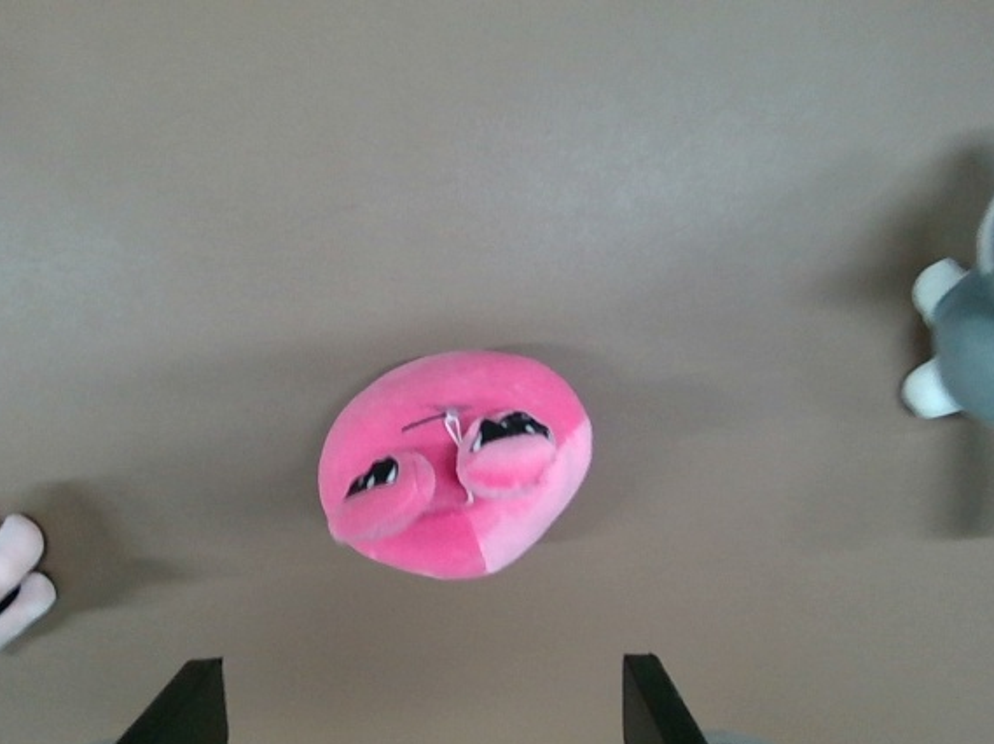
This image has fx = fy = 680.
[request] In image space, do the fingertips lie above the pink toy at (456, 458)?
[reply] nope
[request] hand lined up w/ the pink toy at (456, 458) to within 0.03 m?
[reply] yep
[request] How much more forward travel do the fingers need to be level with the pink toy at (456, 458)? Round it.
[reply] 8 in
